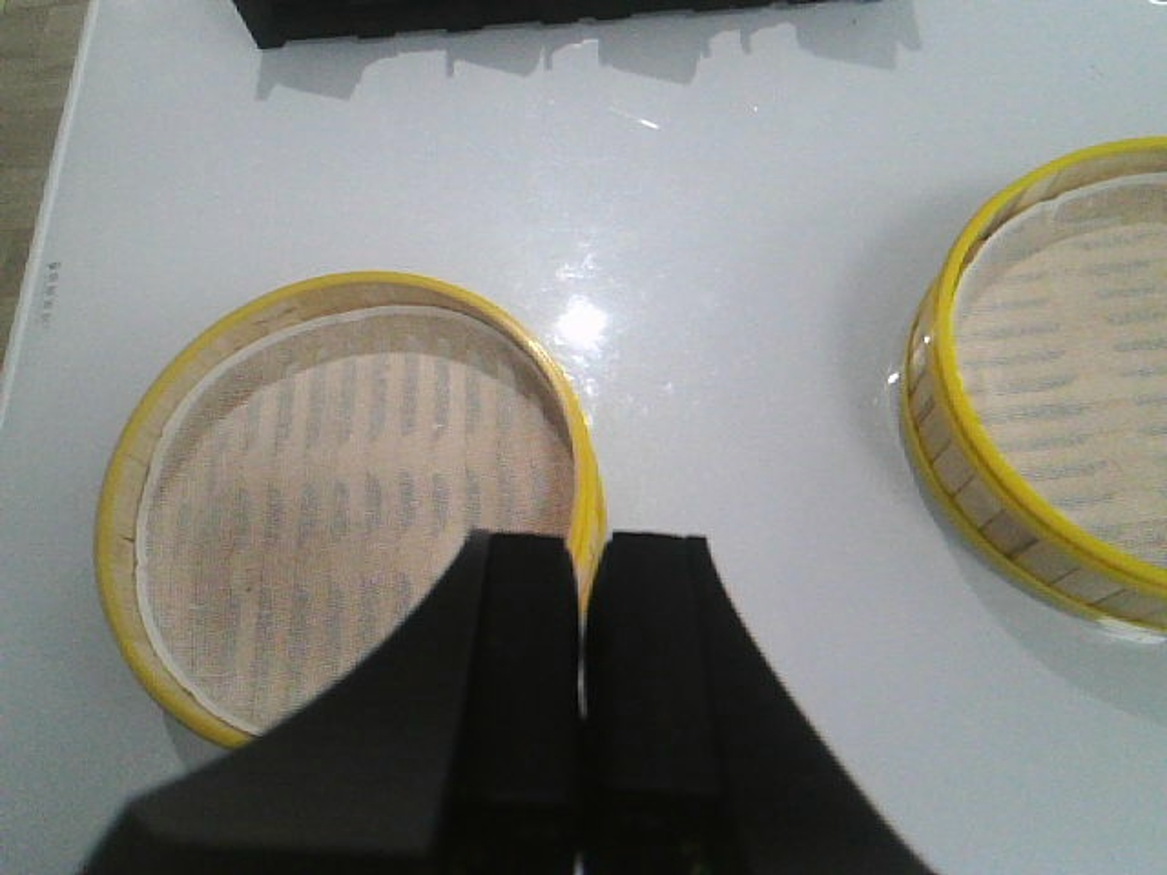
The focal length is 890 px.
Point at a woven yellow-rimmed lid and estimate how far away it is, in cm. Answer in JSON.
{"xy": [305, 469], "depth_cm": 44.6}
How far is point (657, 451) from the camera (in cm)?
45.8
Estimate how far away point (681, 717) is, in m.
0.08
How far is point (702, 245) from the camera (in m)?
0.50
